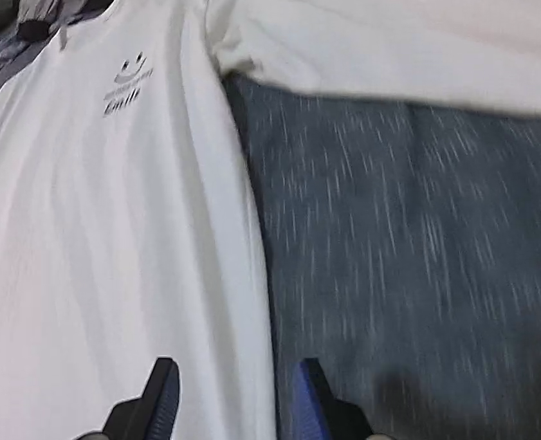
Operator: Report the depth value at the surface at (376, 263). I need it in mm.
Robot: Roughly 175 mm from the viewpoint.
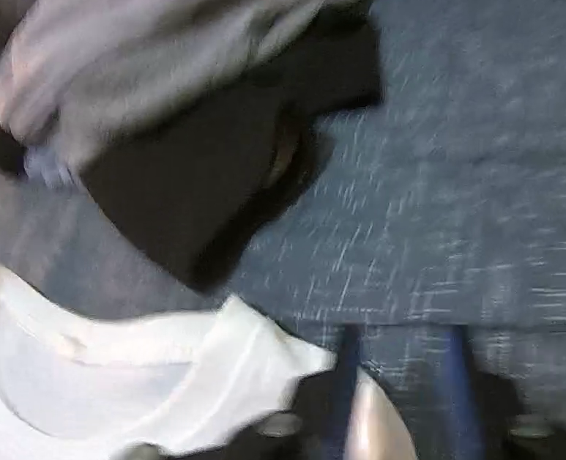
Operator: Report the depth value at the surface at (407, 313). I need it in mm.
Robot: Roughly 168 mm from the viewpoint.
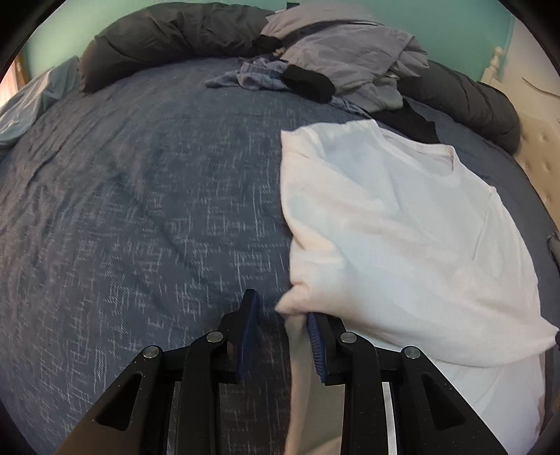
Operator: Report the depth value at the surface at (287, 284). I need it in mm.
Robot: Roughly 132 mm from the viewpoint.
